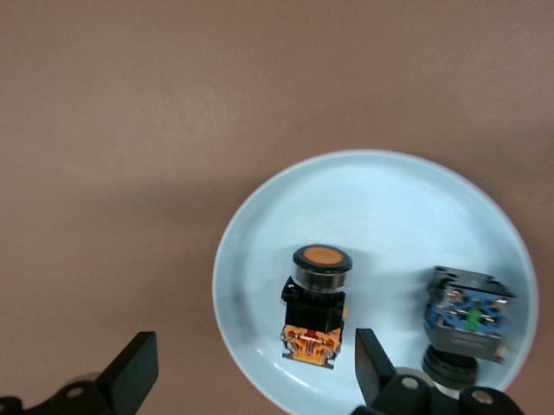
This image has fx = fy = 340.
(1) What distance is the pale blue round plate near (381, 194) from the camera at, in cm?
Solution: 19.6cm.
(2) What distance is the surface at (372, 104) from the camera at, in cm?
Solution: 19.0cm.
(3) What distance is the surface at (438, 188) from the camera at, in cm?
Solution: 18.5cm.
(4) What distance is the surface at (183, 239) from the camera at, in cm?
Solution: 23.7cm.
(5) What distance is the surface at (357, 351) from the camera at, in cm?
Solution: 14.5cm.
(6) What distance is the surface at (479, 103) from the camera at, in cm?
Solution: 17.8cm.
